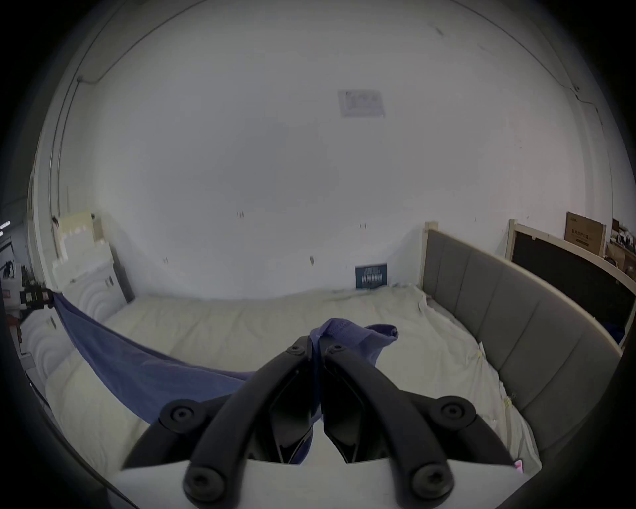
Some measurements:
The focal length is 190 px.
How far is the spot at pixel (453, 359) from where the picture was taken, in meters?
0.415 meters from the camera.
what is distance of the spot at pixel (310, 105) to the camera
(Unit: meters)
The depth is 0.728 meters.
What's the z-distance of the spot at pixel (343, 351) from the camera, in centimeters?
It's about 8.3 centimeters away.
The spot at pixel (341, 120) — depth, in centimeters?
It's about 75.3 centimeters away.
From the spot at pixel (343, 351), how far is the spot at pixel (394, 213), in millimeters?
Estimated: 929 millimeters.
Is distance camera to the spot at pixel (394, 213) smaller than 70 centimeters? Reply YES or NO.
NO
